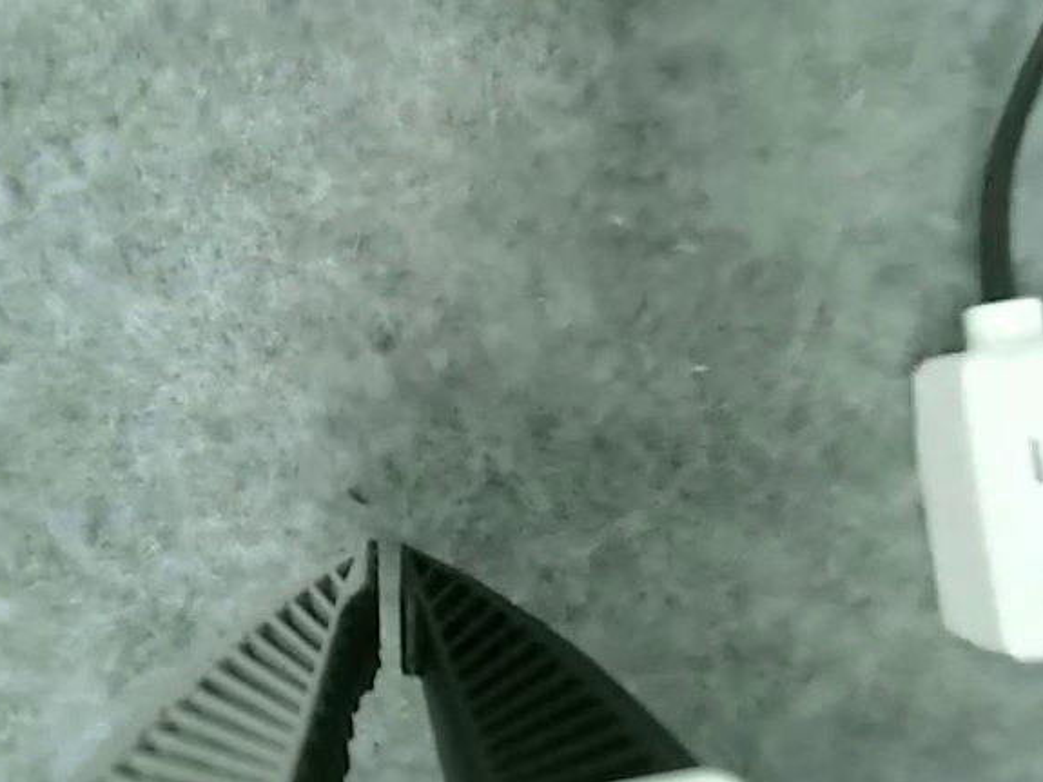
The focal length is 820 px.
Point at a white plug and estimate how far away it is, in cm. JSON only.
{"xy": [984, 398], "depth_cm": 12.9}
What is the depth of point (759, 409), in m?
0.145
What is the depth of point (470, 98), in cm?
14.4
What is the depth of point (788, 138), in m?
0.146
